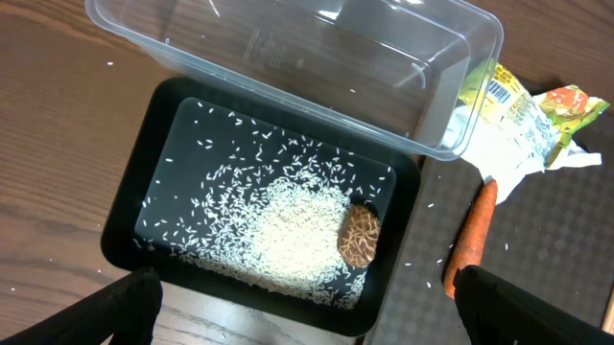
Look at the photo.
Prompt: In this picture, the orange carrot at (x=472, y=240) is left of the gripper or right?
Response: right

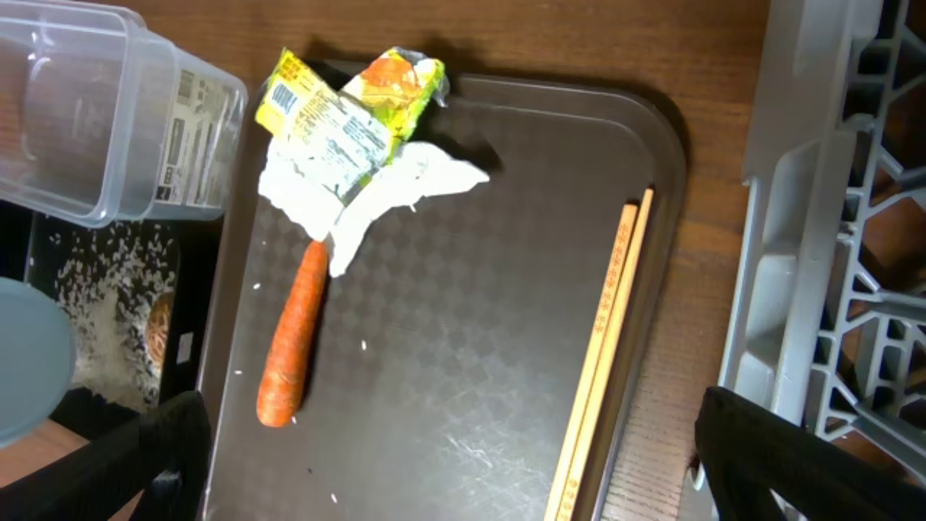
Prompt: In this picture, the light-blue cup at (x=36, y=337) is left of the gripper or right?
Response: left

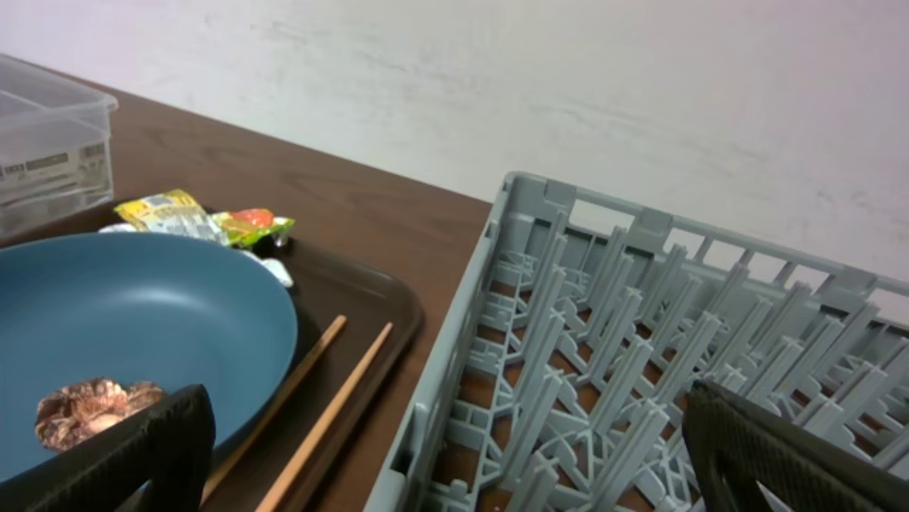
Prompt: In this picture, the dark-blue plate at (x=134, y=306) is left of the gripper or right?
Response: left

